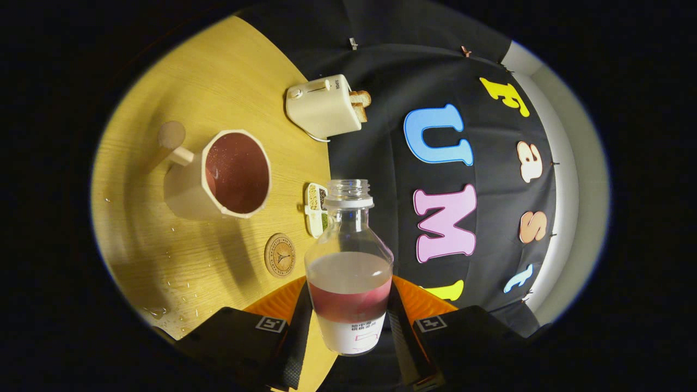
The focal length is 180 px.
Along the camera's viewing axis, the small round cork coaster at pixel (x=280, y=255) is 0.282 m out.
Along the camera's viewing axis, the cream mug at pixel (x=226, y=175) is 0.150 m out.
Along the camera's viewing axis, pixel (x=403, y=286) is 0.117 m out.
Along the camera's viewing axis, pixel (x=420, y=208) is 0.710 m out.
